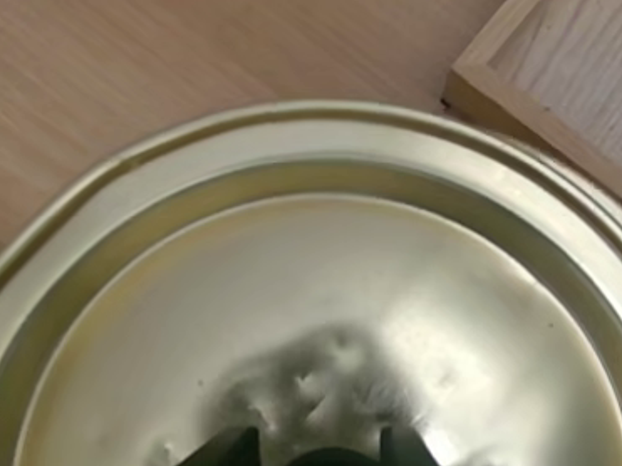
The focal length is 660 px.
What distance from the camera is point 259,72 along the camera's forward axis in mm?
234

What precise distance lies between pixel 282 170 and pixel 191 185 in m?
0.019

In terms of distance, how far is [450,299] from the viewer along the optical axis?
138 mm

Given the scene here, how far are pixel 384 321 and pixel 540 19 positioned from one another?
0.442 ft

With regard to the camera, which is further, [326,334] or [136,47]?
[136,47]

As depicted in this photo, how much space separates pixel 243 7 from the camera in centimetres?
23.8

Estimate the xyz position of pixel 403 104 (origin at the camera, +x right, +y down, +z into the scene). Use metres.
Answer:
(0.032, -0.044, 0.227)

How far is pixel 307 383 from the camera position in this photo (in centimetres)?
13.9

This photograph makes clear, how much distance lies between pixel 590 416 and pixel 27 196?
0.192m

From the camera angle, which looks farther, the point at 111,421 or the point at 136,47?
the point at 136,47

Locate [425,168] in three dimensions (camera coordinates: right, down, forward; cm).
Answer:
(2.4, -1.3, 13.7)

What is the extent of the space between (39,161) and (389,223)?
5.69 inches

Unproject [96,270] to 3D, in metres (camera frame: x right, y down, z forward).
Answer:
(-0.045, 0.008, 0.144)

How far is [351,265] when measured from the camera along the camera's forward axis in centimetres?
14.1

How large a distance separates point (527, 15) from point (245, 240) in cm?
13.5

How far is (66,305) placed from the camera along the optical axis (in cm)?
14.3

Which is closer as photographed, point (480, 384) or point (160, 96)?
point (480, 384)

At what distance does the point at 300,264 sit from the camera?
0.143 m

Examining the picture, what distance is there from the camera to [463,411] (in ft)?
0.443

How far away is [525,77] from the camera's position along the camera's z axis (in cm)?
21.5

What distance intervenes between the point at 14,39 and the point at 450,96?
0.151 metres
